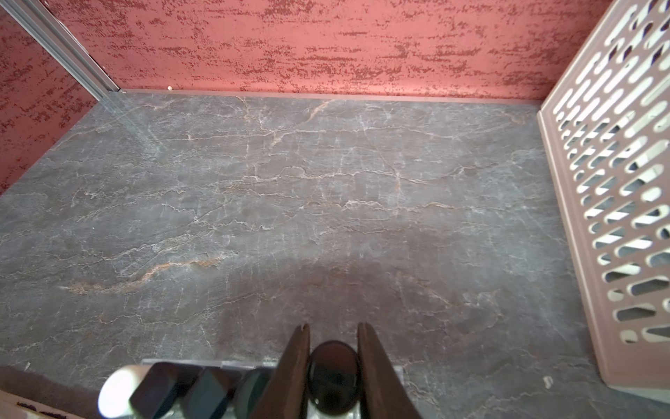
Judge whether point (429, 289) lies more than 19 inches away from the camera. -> No.
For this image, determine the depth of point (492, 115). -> 0.288 meters.
